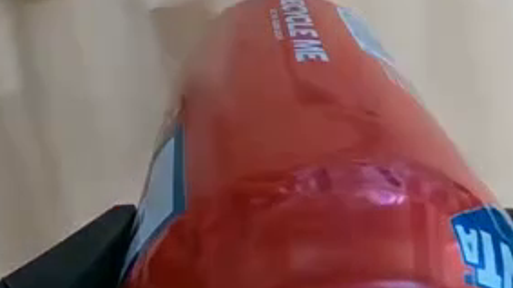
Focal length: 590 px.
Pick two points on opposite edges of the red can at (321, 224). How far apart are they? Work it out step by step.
Real span: about 5.2 cm
Opposite edges: (137, 225), (511, 224)
Apparent span = sqrt((511 - 137)^2 + (225 - 224)^2) = 374 px
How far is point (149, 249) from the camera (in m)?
0.08
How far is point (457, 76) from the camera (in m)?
0.25
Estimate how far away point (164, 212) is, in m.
0.08
